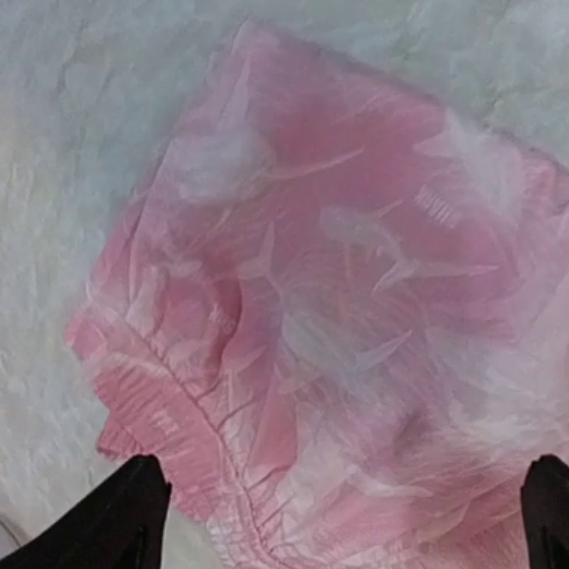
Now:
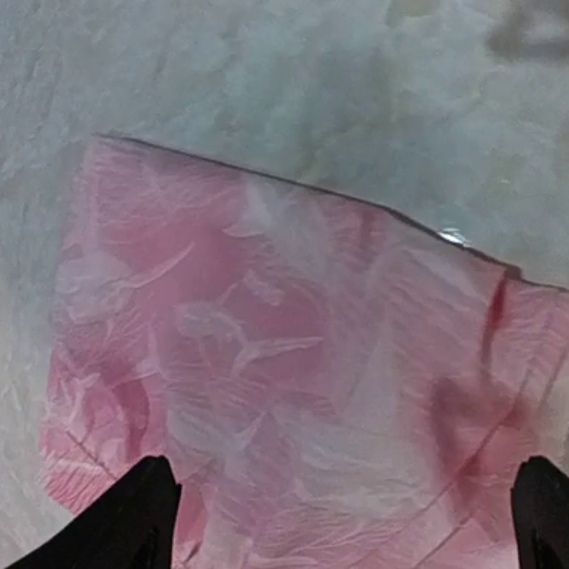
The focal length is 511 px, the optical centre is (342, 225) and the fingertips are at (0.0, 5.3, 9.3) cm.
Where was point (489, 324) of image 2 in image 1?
out of view
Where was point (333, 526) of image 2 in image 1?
[467, 455]
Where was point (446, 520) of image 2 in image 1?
out of view
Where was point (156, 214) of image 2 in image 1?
[331, 109]
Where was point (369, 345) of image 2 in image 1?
[557, 278]
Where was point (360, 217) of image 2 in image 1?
[554, 167]
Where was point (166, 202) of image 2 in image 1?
[348, 101]
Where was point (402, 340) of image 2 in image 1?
out of view
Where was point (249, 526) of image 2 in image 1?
[363, 451]
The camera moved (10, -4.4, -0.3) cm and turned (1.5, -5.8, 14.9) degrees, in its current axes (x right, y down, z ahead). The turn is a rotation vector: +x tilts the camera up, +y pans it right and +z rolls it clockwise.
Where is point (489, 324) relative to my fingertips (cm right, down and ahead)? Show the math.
Same point in image 1: out of view, so can't triangulate
Estimated depth ≈ 17.5 cm
Right of the camera ≈ 5.2 cm
Down from the camera ≈ 3.5 cm
Offset = (right, down, depth) - fingertips = (5.2, 3.5, 17.5) - (0.0, 5.3, 9.3) = (5.2, -1.8, 8.2) cm
If I closed now, would that point be between the fingertips? no
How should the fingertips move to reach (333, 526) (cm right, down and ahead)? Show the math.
Same point in image 1: (467, 455)
Lens distortion: too large to triangulate
Estimated depth ≈ 18.7 cm
Right of the camera ≈ -0.4 cm
Down from the camera ≈ 12.5 cm
Offset = (right, down, depth) - fingertips = (-0.4, 12.5, 18.7) - (0.0, 5.3, 9.3) = (-0.4, 7.2, 9.4) cm
If I closed now, would that point be between the fingertips? no
